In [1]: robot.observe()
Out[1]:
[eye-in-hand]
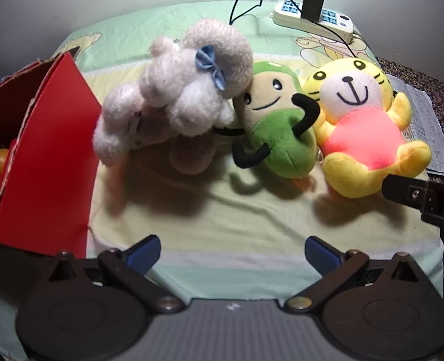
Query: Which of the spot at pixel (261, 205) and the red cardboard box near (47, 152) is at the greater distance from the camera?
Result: The spot at pixel (261, 205).
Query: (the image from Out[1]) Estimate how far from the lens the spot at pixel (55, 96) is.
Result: 0.159 metres.
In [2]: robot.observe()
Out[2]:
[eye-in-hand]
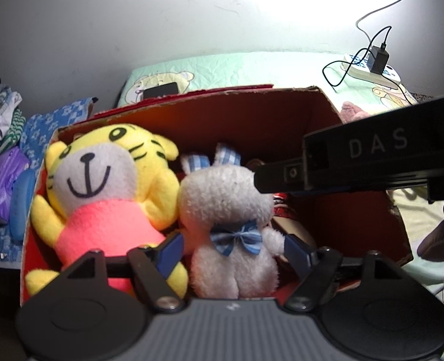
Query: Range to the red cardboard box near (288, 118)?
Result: 0.233 metres.
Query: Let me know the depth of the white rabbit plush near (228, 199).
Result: 0.156 metres.
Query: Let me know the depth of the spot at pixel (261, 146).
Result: 0.263 metres.
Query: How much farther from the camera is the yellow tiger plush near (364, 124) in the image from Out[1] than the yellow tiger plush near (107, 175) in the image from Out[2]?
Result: 0.036 metres.
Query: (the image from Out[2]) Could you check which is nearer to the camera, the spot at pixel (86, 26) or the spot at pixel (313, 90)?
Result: The spot at pixel (313, 90).
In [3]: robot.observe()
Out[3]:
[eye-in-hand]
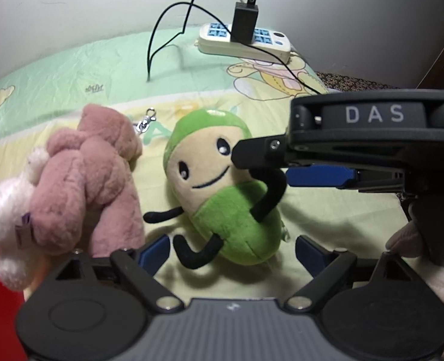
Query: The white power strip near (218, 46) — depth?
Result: 0.334 metres.
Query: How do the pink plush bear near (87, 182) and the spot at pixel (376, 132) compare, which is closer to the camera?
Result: The spot at pixel (376, 132).
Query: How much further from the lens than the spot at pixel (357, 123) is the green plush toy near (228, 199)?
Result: 0.083 metres.
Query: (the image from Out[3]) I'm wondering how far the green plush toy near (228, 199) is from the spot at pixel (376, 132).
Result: 0.101 metres.
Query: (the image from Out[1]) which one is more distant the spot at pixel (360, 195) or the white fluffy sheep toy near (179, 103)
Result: The spot at pixel (360, 195).
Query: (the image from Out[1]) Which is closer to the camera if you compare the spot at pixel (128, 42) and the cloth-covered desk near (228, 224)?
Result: The cloth-covered desk near (228, 224).
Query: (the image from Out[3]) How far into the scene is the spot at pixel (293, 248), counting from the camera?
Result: 0.194 metres.
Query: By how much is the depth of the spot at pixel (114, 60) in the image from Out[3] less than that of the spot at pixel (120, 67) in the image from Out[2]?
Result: 0.181 metres.
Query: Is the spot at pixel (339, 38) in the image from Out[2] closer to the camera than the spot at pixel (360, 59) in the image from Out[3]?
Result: Yes.
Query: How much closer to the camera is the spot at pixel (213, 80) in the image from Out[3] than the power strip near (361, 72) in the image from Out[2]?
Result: 0.134 metres.
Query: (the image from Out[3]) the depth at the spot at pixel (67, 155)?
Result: 0.128 metres.
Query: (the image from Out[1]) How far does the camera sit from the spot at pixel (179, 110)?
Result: 0.150 metres.
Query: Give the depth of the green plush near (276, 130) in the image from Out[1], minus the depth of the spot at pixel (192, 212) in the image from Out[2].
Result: 0.037 metres.
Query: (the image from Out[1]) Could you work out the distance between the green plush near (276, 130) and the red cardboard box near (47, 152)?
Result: 0.211 metres.
